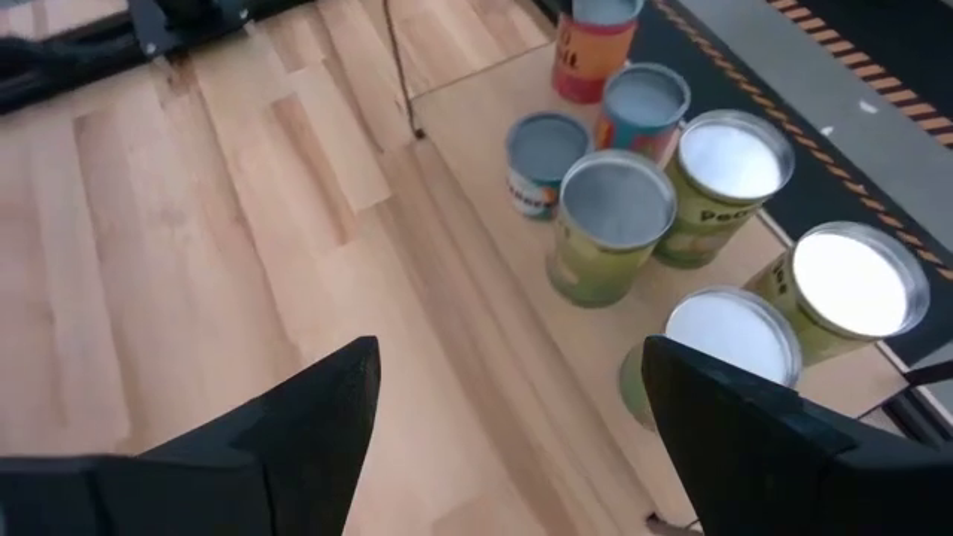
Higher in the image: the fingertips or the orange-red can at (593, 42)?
the orange-red can at (593, 42)
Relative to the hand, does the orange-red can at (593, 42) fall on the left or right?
right
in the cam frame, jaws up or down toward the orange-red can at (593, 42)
up
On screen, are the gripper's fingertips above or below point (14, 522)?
above
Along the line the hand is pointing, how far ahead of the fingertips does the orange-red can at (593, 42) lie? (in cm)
approximately 32.9 cm
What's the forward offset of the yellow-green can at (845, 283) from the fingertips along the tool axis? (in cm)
approximately 14.9 cm
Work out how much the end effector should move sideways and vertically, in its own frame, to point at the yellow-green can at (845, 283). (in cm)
19.2 cm to the right, 4.2 cm down
